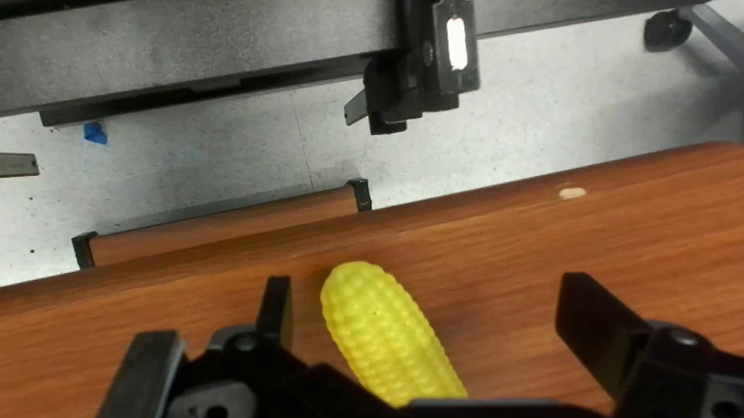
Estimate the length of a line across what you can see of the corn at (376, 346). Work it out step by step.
Physical span ≈ 3.5 cm
Opposite edges: (348, 365), (425, 317)
Apparent span = sqrt((425 - 348)^2 + (365 - 317)^2) = 91 px
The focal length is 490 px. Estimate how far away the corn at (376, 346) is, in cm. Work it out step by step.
Depth = focal length * physical span / apparent span = 490 * 3.5 / 91 = 18.8 cm
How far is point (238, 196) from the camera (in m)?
1.05
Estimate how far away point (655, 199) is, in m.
0.22
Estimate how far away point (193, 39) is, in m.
0.23
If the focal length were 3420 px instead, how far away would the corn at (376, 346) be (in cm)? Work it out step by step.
Depth = focal length * physical span / apparent span = 3420 * 3.5 / 91 = 131.5 cm
